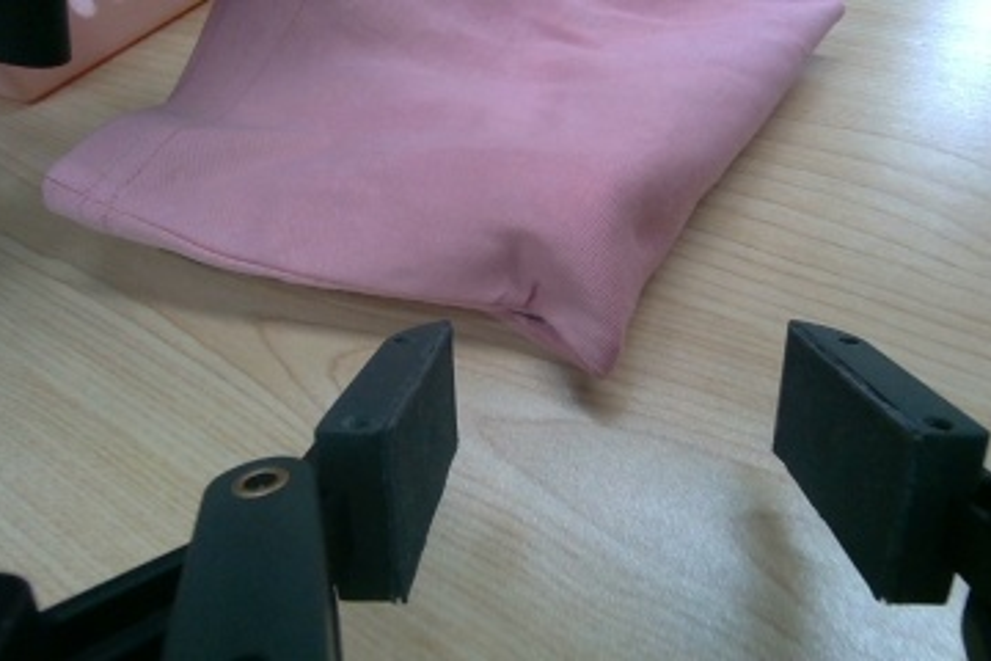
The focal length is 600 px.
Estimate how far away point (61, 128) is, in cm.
23.1
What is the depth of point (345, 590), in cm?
7.1
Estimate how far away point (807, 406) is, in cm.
8.8
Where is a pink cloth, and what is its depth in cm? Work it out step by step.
Pixel: (455, 152)
Opposite edges: (45, 187), (708, 187)
Size in pixels = 708 − 45 = 663 px
Real size ≈ 17.2 cm
Depth = focal length × real size / size in pixels = 600 × 17.2 / 663 = 15.6 cm
